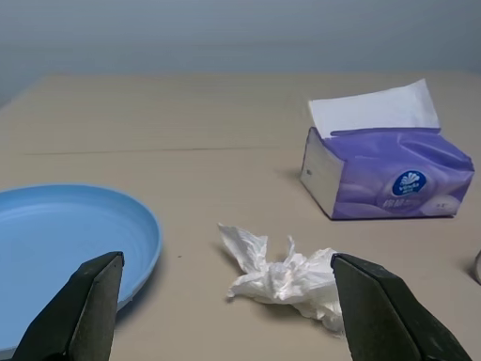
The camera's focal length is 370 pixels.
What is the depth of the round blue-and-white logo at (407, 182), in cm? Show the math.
Actual span ~ 2.8 cm
Endpoints: (393, 186), (425, 178)
Span in pixels = sqrt((425 - 393)**2 + (186 - 178)**2) = 33 px
Depth = focal length * actual span / span in pixels = 370 * 2.8 / 33 = 31.4 cm
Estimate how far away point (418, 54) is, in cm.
105.3
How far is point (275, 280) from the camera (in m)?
0.215
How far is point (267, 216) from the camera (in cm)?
32.9
